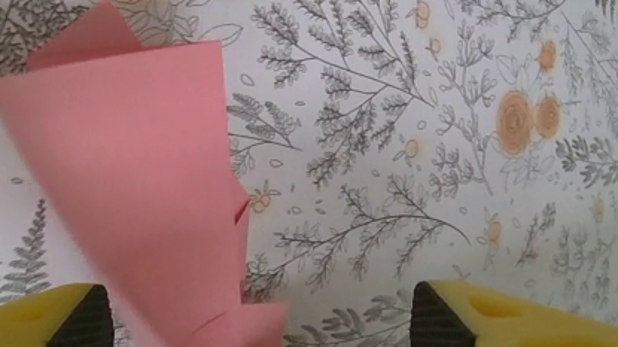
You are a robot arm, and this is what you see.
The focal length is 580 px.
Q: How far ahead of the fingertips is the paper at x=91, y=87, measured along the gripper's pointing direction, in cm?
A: 8.3
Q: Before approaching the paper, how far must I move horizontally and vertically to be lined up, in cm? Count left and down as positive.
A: +4.8, +0.0
